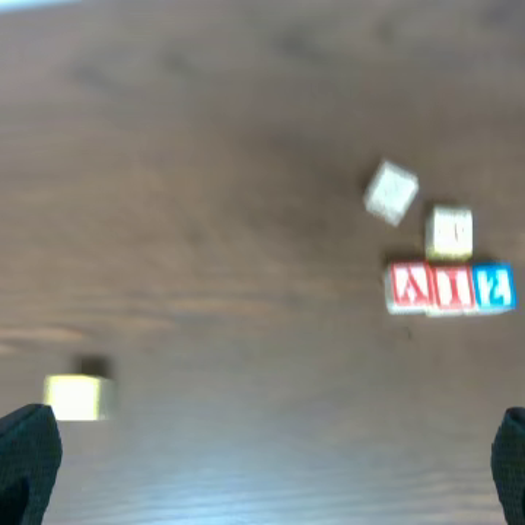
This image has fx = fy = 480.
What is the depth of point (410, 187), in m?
0.375
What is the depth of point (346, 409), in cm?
36.4
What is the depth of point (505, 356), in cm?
37.0
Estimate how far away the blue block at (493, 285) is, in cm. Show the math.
Actual size ≈ 3.5 cm
Opposite edges: (490, 264), (498, 310)
Size in pixels = sqrt((498 - 490)^2 + (310 - 264)^2) = 47 px
Distance from the camera = focal length * actual size / size in pixels = 480 * 3.5 / 47 = 35.7 cm
